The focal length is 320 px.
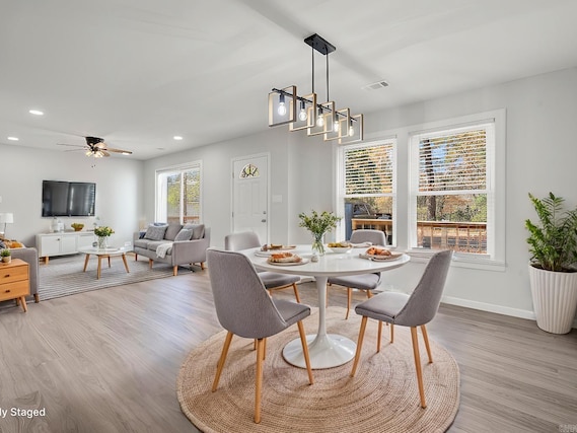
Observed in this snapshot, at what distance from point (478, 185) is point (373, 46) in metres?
2.08

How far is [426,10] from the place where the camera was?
216 centimetres

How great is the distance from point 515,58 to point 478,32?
73 centimetres

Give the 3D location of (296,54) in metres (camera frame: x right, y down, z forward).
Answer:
(0.07, -1.39, 2.72)

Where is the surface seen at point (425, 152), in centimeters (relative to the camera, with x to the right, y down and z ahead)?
(171, -80, 403)

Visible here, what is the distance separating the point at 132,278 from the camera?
4993 millimetres

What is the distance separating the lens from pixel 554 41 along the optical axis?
8.54 feet

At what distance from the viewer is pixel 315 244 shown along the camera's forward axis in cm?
253

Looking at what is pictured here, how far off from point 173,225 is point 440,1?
19.1 feet

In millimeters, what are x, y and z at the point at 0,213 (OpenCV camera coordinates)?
(-5829, -61, 6172)

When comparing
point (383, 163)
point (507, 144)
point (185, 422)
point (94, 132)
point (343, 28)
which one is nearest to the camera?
point (185, 422)

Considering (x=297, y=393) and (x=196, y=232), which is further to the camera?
(x=196, y=232)

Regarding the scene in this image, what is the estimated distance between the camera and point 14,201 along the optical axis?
6368mm

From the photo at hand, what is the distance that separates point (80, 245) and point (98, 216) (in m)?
0.90

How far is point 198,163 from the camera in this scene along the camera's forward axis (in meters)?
6.71

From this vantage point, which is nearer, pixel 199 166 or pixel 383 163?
pixel 383 163

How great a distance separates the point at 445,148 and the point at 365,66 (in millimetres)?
1582

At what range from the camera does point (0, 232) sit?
6089 mm

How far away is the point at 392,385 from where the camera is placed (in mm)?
2040

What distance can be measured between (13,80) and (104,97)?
0.84 metres

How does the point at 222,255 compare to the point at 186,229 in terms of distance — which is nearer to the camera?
the point at 222,255

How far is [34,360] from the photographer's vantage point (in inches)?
90.3

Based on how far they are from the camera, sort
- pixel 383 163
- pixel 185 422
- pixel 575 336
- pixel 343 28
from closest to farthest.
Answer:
1. pixel 185 422
2. pixel 343 28
3. pixel 575 336
4. pixel 383 163
